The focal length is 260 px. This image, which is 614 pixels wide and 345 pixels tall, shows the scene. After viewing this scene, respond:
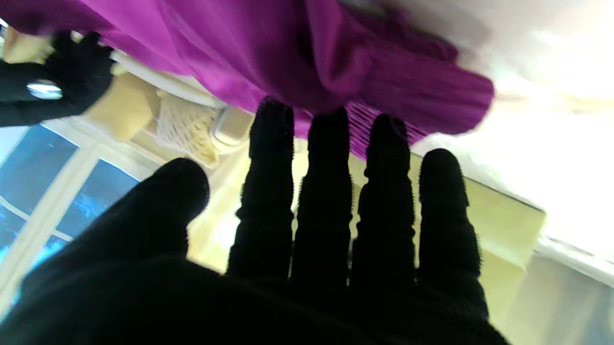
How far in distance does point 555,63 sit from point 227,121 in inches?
30.24

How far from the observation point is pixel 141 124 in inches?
29.79

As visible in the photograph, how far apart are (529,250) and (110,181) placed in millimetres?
874

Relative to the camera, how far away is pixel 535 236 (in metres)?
0.239

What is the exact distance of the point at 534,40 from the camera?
0.083 m

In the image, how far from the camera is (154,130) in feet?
2.506

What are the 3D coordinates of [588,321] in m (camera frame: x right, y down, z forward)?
(0.536, 0.294, 0.490)

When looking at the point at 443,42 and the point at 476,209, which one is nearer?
the point at 443,42

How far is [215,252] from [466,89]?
689 mm

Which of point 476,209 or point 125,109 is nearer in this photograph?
point 476,209

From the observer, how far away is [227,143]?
75.7cm

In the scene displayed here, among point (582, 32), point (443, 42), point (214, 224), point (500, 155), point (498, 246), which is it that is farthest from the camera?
point (214, 224)

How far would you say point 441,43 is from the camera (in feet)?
0.335

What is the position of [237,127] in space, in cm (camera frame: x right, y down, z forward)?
(-21.0, -12.3, 76.8)

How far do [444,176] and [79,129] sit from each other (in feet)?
3.167

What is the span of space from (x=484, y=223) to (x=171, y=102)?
0.858 meters

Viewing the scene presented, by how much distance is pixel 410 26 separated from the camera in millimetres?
101

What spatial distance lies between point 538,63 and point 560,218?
235 millimetres

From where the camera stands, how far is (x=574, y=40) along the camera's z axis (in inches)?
2.99

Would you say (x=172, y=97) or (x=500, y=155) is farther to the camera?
(x=172, y=97)

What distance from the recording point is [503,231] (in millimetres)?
243

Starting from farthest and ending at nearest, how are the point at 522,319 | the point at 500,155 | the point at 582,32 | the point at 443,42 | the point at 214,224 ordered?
the point at 214,224 > the point at 522,319 > the point at 500,155 > the point at 443,42 > the point at 582,32

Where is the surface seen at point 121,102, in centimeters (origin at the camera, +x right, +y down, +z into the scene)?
(-56.8, -20.0, 78.5)
